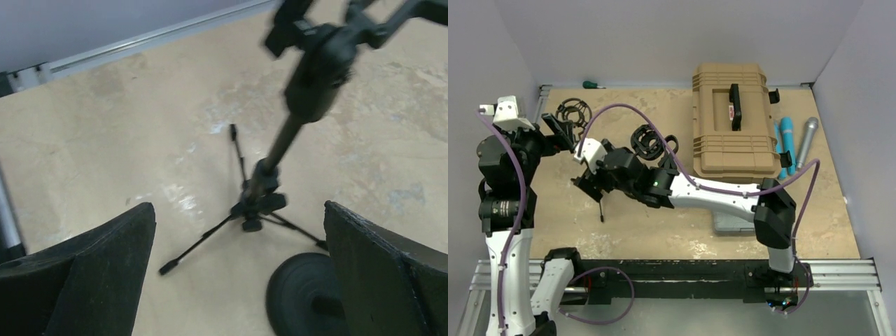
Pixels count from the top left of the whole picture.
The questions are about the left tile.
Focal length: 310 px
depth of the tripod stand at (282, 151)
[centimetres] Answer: Depth: 18cm.
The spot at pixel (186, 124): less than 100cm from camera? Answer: Yes.
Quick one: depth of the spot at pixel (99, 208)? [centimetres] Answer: Approximately 36cm.
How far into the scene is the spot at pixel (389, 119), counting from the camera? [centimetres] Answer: 42cm from the camera.
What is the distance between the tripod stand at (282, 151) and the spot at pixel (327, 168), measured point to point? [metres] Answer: It's about 0.24m.
